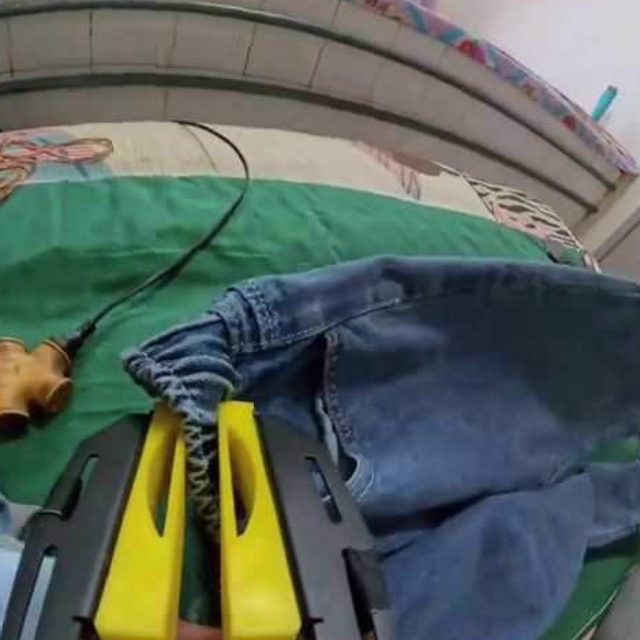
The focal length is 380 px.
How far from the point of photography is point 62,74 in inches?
37.19

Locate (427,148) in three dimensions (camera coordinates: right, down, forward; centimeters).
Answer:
(57.2, -86.4, 190.0)

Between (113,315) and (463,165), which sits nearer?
(113,315)

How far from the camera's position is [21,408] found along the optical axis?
27.2cm

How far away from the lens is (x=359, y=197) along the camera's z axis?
0.78 m

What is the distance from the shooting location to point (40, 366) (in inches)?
11.84

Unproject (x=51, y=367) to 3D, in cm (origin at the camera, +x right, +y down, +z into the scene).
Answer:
(-25.7, 3.7, 30.8)

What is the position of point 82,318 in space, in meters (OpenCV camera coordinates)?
(-0.274, -0.012, 0.394)

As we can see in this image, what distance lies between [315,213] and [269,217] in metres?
0.10

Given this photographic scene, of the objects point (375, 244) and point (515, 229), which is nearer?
point (375, 244)

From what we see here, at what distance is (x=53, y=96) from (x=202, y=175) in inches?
33.82

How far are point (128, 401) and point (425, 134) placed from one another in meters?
1.91

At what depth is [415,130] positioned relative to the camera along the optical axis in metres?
1.78

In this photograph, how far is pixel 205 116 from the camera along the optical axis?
1333mm

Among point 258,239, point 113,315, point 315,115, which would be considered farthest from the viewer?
point 315,115

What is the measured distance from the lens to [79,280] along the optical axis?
0.41 metres

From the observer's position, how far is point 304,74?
1372mm

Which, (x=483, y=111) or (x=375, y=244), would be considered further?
(x=483, y=111)

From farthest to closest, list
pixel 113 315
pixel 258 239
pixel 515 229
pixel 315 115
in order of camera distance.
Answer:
pixel 315 115
pixel 515 229
pixel 258 239
pixel 113 315

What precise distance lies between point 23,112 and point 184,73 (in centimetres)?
55.6

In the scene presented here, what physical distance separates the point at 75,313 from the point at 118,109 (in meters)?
1.12

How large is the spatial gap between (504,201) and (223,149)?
0.98 metres

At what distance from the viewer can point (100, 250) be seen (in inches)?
17.37
